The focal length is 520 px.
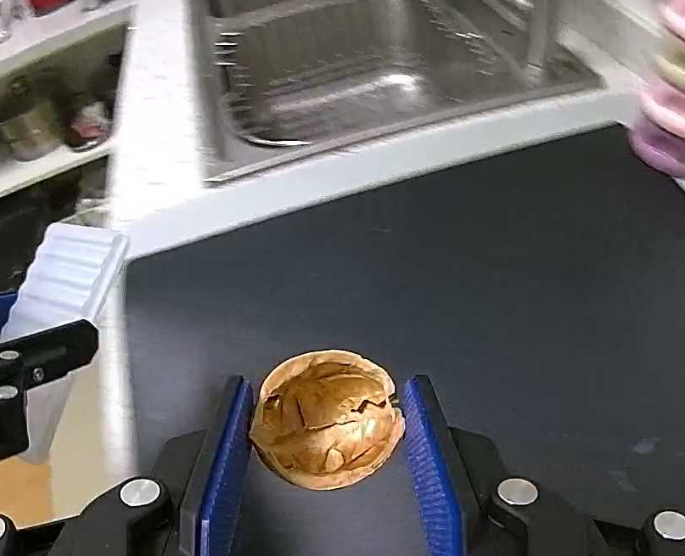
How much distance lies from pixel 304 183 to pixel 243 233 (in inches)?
2.61

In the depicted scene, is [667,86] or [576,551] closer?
[576,551]

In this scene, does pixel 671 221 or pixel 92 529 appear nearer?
pixel 92 529

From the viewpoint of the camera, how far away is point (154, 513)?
7.3 cm

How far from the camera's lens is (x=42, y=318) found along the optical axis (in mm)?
202

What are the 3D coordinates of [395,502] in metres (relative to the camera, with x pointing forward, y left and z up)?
(0.259, -0.028, -0.119)

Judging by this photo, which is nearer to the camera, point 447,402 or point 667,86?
point 447,402

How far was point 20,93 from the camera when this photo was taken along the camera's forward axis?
1.18 metres

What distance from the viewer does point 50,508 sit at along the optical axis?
107.1 centimetres

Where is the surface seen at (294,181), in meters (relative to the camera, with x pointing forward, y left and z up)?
(0.418, 0.038, 0.078)

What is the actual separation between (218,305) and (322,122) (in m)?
0.42

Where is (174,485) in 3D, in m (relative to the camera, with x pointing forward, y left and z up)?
(0.082, 0.029, -0.036)

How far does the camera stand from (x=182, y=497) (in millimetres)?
79

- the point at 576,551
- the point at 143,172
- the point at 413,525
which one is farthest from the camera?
the point at 143,172

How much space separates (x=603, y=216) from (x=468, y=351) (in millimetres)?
158

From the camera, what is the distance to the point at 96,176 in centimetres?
141.4

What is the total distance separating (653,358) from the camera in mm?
284

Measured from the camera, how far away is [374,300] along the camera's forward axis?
0.34 metres

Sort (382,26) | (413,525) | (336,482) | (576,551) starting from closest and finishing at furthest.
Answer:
1. (576,551)
2. (336,482)
3. (413,525)
4. (382,26)

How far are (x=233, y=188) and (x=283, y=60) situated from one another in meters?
0.36

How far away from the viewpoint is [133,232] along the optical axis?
409 millimetres

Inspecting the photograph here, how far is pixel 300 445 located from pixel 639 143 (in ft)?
1.31

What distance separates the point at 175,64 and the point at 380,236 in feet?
1.29
